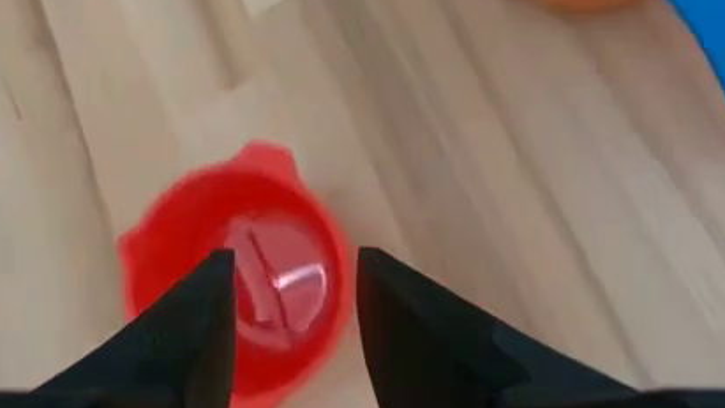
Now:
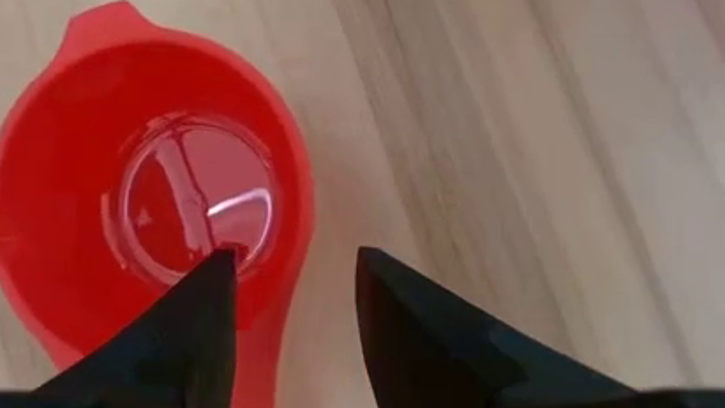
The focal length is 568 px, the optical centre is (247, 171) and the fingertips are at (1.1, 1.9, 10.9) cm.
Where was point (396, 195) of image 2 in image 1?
[407, 256]
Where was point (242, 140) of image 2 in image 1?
[297, 228]
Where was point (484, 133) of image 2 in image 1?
[468, 205]
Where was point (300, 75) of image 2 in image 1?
[328, 169]
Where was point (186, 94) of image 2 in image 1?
[254, 196]
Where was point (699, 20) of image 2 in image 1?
[623, 115]
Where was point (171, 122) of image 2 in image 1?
[246, 217]
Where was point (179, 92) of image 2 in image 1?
[249, 194]
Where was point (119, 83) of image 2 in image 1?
[210, 189]
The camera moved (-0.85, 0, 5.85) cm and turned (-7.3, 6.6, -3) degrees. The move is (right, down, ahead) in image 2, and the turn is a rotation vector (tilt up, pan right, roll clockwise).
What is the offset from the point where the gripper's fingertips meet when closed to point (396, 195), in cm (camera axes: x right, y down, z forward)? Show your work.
Match in image 1: (407, 256)
Lens distortion: small
Without the rotation = (407, 256) rotated by (7.3, -6.6, 3) degrees = (334, 188)
Parallax in x = 334 - 396 = -62 px
Pixels from centre = 334 - 247 = 87 px
Depth = (focal length * move right - pixels from centre * move ahead) / parallax = (568 * (-0.85) - 87 * 5.85) / (-62) = (-482.8 - 508.95) / (-62) = -991.75 / (-62) = 16.0 cm
Right of the camera = (x - centre x) * depth / focal length = (396 - 247) * 16.0 / 568 = 4.2 cm
Down from the camera = (y - centre y) * depth / focal length = (195 - 171) * 16.0 / 568 = 0.7 cm
Offset = (right, down, depth) - fingertips = (4.2, 0.7, 16.0) - (1.1, 1.9, 10.9) = (3.1, -1.2, 5.1) cm
If I closed now, would that point be between the fingertips? no
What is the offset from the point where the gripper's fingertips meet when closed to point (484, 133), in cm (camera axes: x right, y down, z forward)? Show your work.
Match in image 1: (468, 205)
Lens distortion: small
Without the rotation = (468, 205) rotated by (7.3, -6.6, 3) degrees = (395, 142)
Parallax in x = 395 - 484 = -89 px
Pixels from centre = 395 - 247 = 148 px
Depth = (focal length * move right - pixels from centre * move ahead) / parallax = (568 * (-0.85) - 148 * 5.85) / (-89) = (-482.8 - 865.8) / (-89) = -1348.6 / (-89) = 15.2 cm
Right of the camera = (x - centre x) * depth / focal length = (484 - 247) * 15.2 / 568 = 6.3 cm
Down from the camera = (y - centre y) * depth / focal length = (133 - 171) * 15.2 / 568 = -1.0 cm
Offset = (right, down, depth) - fingertips = (6.3, -1.0, 15.2) - (1.1, 1.9, 10.9) = (5.2, -2.9, 4.3) cm
If I closed now, would that point be between the fingertips? no
